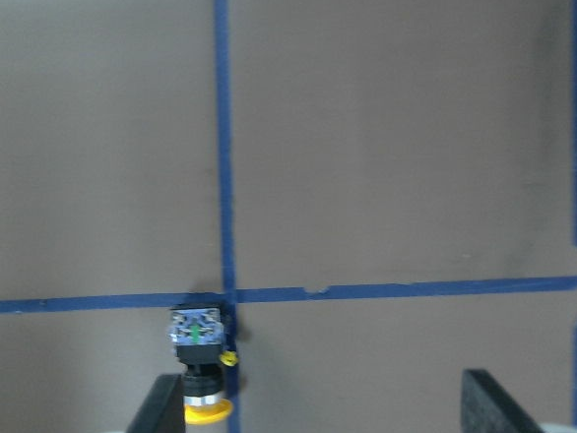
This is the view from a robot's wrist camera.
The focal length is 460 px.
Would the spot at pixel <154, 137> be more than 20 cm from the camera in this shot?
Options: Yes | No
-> Yes
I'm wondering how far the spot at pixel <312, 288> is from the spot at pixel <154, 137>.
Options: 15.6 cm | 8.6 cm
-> 15.6 cm
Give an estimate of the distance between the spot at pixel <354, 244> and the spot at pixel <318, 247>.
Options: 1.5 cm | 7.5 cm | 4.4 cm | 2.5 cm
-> 2.5 cm
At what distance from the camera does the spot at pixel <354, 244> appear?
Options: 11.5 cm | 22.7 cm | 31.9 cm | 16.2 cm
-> 31.9 cm
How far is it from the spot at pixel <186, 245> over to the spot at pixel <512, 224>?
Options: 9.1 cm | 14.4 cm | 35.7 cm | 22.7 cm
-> 22.7 cm
